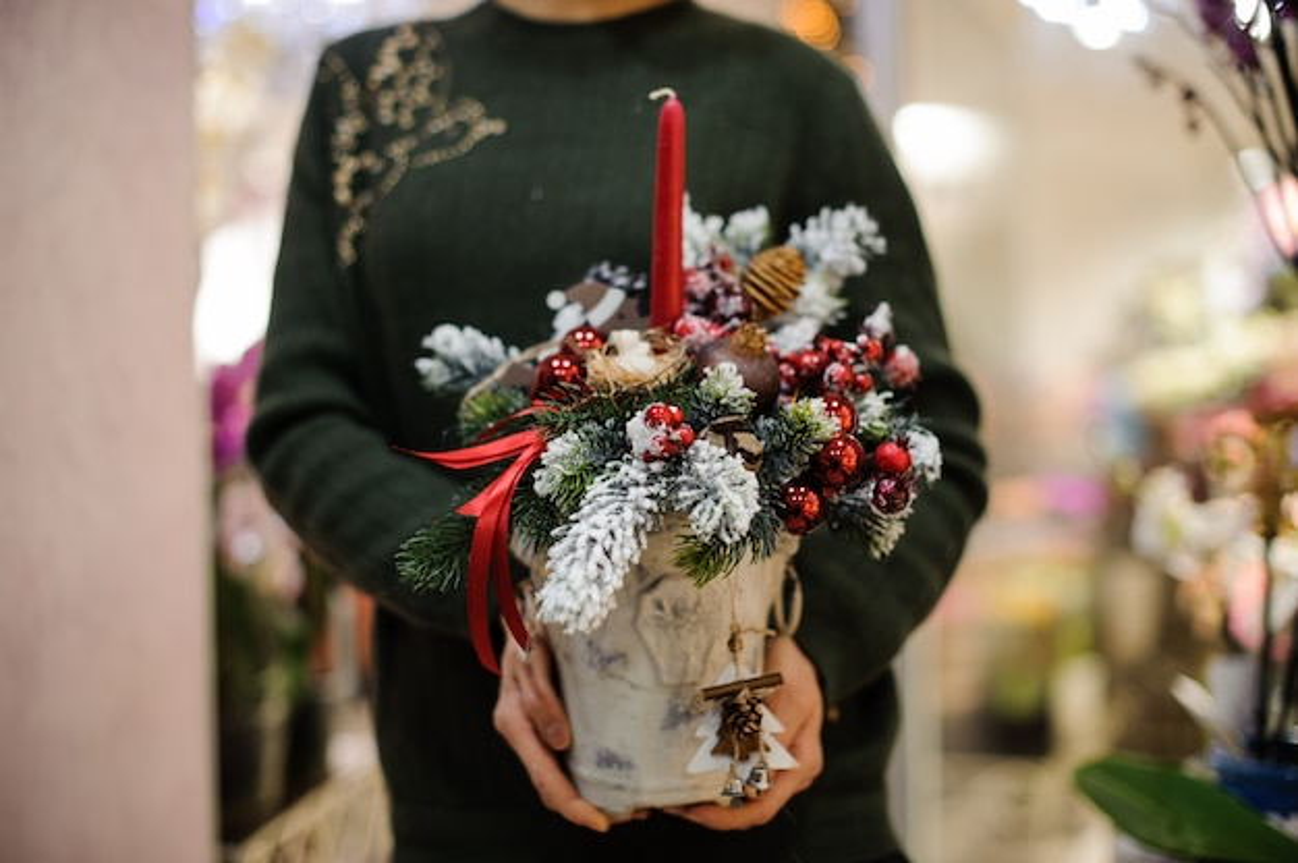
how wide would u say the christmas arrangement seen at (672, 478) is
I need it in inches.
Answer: about 12.2 in
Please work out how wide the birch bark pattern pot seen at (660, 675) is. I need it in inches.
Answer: about 5.4 in
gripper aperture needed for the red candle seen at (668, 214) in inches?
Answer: about 0.7 in
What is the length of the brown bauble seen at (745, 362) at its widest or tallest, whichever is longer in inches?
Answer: about 1.9 in
